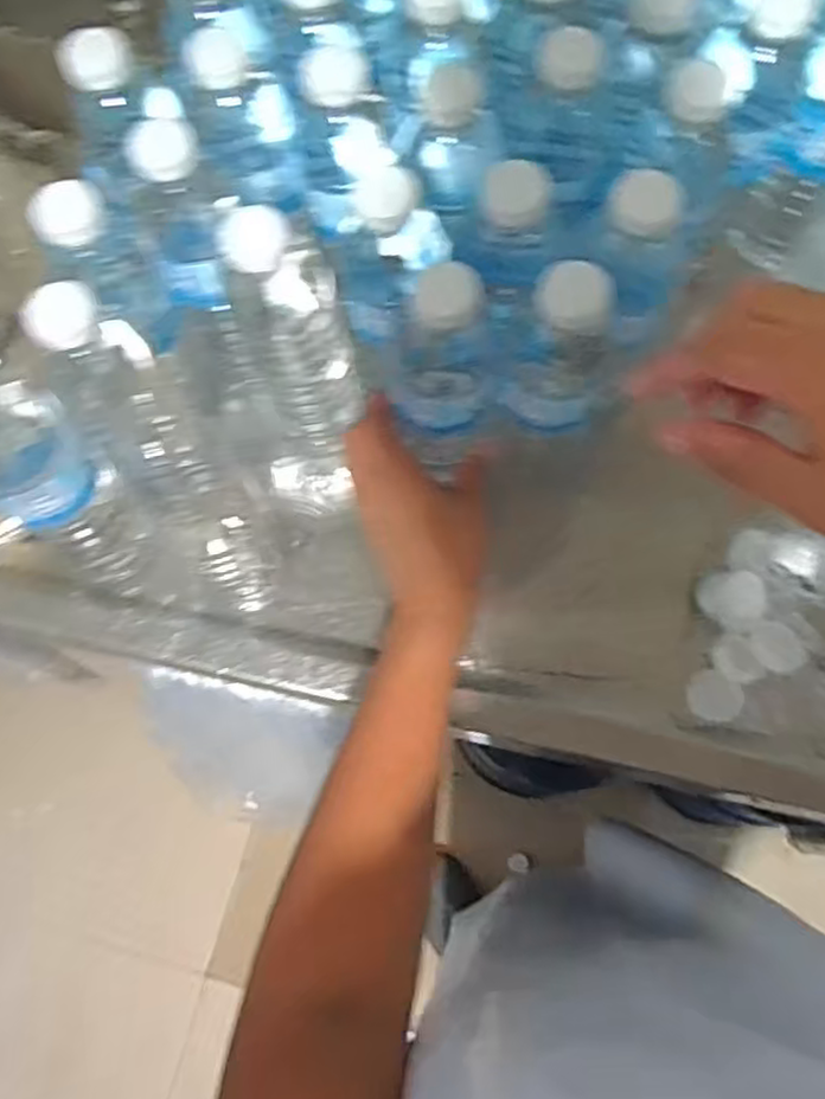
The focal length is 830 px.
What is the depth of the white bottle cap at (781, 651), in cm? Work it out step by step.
Edges: (755, 626), (799, 670)
True size: about 4.0 cm
Size in the image = sqrt((799 - 755)^2 + (670 - 626)^2) = 62 px
Depth = focal length * true size / size in the image = 830 * 4.0 / 62 = 53.5 cm
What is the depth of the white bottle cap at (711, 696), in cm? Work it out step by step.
Edges: (685, 696), (745, 696)
True size: about 3.7 cm
Size in the image = 745 - 685 = 60 px
Depth = focal length * true size / size in the image = 830 * 3.7 / 60 = 51.2 cm
